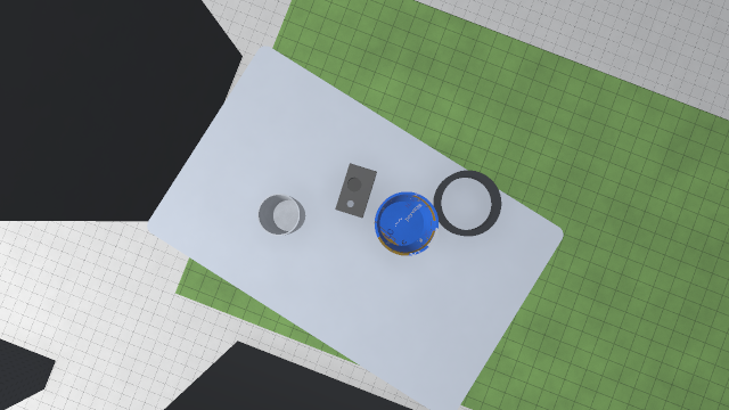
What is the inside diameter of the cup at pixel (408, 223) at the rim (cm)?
8 centimeters
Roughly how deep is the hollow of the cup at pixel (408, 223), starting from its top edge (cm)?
9 centimeters
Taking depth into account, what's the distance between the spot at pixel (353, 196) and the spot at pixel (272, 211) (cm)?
12 centimeters
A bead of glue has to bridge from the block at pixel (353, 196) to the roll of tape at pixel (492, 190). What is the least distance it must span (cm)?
9 centimeters
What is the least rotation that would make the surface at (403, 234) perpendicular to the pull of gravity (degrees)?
0°
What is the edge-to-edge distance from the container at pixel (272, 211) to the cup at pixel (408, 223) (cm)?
10 centimeters
